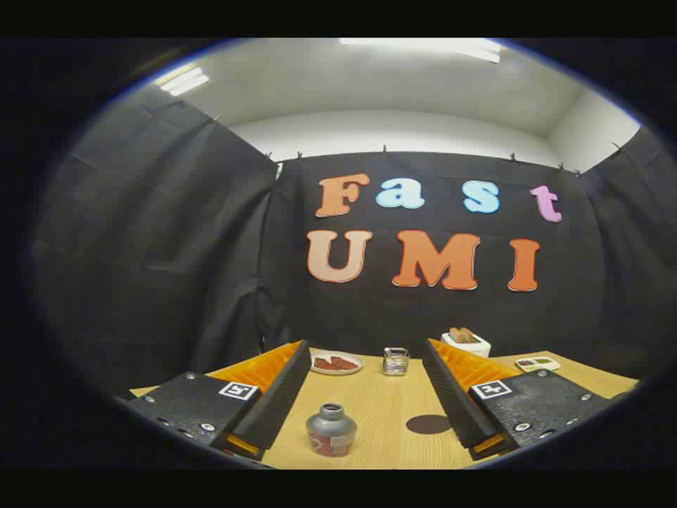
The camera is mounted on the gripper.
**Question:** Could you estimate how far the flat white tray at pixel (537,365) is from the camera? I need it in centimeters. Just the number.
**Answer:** 55.9

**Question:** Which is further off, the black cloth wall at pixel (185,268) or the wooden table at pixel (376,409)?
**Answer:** black cloth wall

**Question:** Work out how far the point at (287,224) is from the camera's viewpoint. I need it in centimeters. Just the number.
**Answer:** 133.6

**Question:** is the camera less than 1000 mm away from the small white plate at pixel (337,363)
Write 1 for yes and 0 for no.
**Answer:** 1

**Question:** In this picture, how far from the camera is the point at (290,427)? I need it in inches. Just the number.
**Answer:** 13.8

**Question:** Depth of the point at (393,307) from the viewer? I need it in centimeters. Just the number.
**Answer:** 102.3

